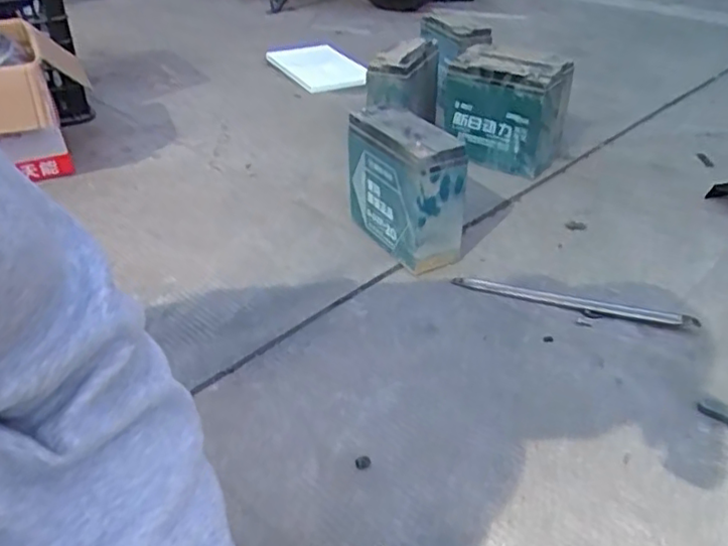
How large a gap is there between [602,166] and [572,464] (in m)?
0.673

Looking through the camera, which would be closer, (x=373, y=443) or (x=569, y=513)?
(x=569, y=513)

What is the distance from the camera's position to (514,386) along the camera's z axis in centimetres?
67.2

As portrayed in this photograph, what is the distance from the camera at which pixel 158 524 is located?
0.906 feet

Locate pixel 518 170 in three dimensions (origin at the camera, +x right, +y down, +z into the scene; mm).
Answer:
(254, -168, 1070)

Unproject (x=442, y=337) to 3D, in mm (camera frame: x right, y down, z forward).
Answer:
(90, 74, 746)

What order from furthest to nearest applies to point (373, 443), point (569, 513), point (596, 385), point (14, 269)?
point (596, 385)
point (373, 443)
point (569, 513)
point (14, 269)

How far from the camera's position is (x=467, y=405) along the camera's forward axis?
0.656m

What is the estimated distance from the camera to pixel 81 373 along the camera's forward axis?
271mm

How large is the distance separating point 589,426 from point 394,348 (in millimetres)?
219

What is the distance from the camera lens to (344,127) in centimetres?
118.2

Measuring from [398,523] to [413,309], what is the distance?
0.952ft

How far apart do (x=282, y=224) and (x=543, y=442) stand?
499 mm

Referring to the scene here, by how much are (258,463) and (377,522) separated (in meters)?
0.122

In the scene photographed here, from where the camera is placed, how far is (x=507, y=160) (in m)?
1.065

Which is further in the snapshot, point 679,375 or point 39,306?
point 679,375

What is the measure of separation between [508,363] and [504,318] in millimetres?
84

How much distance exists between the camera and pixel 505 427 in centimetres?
63.2

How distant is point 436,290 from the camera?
0.819 meters

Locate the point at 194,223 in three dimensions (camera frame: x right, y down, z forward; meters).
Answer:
(-0.248, -0.073, 0.967)

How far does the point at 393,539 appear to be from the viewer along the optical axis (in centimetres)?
53.7

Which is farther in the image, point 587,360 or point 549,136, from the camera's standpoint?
point 549,136

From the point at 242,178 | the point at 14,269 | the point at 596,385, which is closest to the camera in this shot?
the point at 14,269
